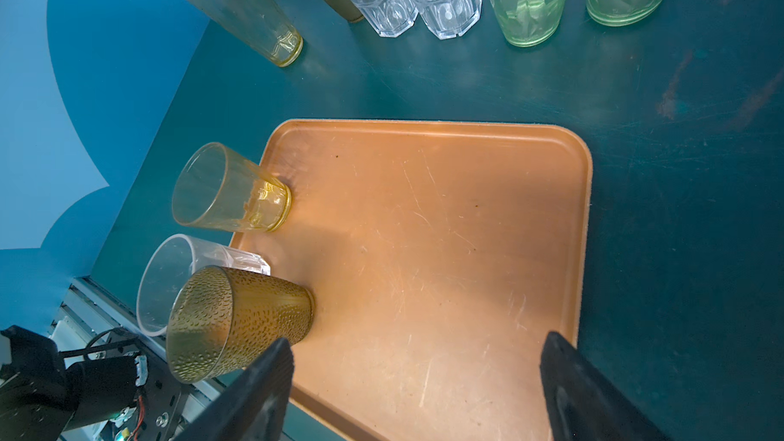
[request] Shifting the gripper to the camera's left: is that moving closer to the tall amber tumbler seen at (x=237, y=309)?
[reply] Yes.
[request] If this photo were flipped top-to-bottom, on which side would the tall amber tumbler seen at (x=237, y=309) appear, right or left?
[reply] Left.
